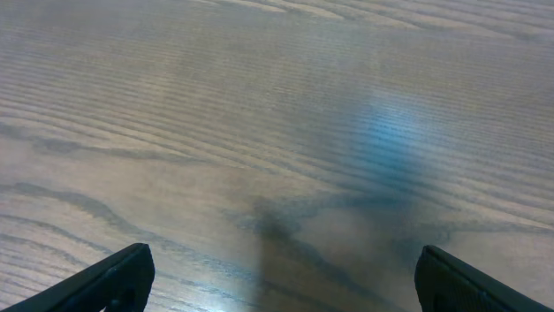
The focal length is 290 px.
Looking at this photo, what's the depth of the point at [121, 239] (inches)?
The point at [121, 239] is at a depth of 8 in.

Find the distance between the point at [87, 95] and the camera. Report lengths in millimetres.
From the viewpoint of this photo, the point at [87, 95] is 271 mm away.

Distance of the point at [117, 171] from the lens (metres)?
The depth of the point at [117, 171] is 0.23 m.

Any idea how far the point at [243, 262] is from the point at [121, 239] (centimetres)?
The vector from the point at [243, 262] to the point at [121, 239] has a length of 9 cm.

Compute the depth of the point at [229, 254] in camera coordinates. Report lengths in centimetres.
The point at [229, 254] lies at roughly 20 cm from the camera.

